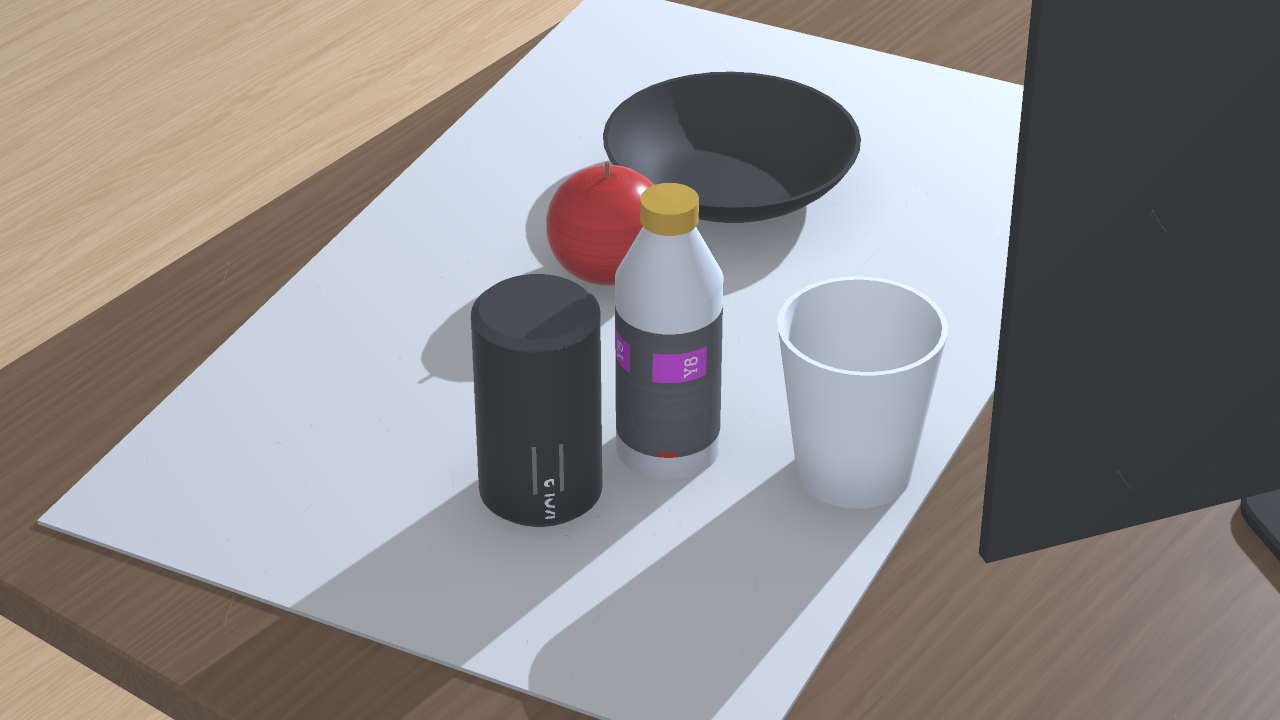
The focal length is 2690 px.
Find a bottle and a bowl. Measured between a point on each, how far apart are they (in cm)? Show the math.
Bottle: pixel (668, 341), depth ~ 139.6 cm
Bowl: pixel (736, 142), depth ~ 171.8 cm
Difference in the image plane ~ 13.7 cm
Depth difference = 171.8 - 139.6 = 32.2 cm
Straight-line distance = sqrt(difference in the image plane**2 + depth difference**2) = sqrt(13.7**2 + 32.2**2) = 35.0 cm
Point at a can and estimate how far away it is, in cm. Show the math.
Location: (538, 399)
Edges: (535, 274), (538, 526)
Apparent size = sqrt((538 - 535)**2 + (526 - 274)**2) = 252 px
True size ~ 13.3 cm
Depth = focal length * true size / apparent size = 2690 * 13.3 / 252 = 142.0 cm
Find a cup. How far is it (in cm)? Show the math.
Location: (854, 410)
Edges: (819, 499), (874, 277)
Apparent size = sqrt((874 - 819)**2 + (499 - 277)**2) = 229 px
True size ~ 12.2 cm
Depth = focal length * true size / apparent size = 2690 * 12.2 / 229 = 143.3 cm
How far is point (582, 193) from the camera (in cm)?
156.2
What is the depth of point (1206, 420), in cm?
127.0
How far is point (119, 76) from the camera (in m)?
3.137
